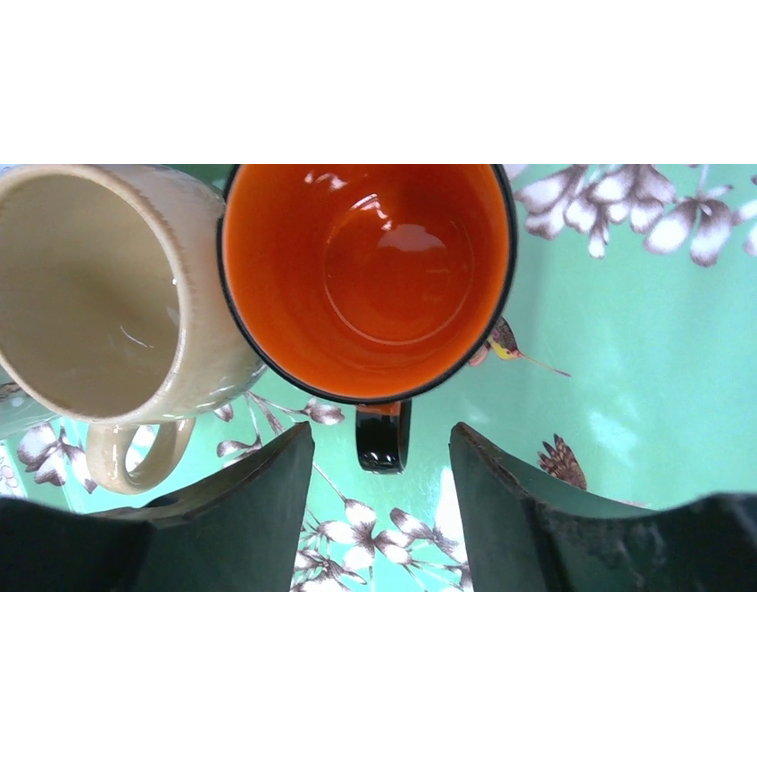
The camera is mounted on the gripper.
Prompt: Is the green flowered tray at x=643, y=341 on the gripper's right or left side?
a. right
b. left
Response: a

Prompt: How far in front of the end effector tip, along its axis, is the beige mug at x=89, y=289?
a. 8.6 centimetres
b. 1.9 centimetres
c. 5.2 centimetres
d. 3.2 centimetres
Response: c

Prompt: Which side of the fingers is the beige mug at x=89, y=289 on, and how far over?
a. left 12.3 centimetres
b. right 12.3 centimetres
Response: a

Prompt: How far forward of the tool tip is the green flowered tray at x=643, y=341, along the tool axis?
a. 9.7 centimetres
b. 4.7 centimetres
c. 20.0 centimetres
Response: b

